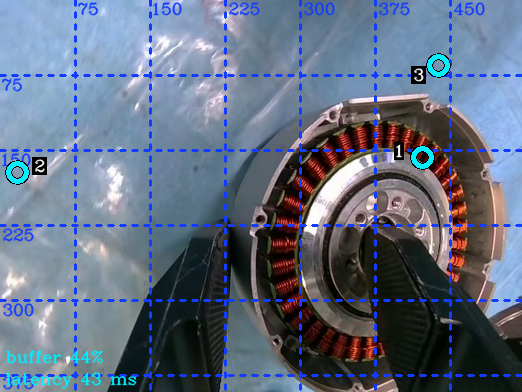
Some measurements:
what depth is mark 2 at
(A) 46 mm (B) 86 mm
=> B
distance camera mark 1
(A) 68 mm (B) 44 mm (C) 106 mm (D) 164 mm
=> C
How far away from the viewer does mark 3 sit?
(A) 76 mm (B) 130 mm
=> B
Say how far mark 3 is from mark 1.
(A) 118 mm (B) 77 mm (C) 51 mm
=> C
